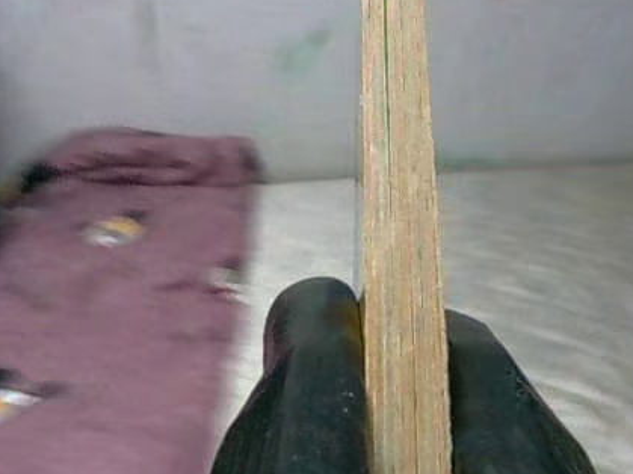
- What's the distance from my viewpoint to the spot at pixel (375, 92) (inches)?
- 3.7 inches.
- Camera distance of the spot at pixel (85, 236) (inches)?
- 43.7 inches.
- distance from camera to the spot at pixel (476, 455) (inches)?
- 2.4 inches.
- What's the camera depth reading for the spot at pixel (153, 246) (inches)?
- 41.6 inches.
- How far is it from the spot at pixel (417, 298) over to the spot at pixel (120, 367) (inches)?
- 29.9 inches.
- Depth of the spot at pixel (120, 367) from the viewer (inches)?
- 30.3 inches.
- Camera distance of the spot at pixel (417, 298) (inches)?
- 2.9 inches.
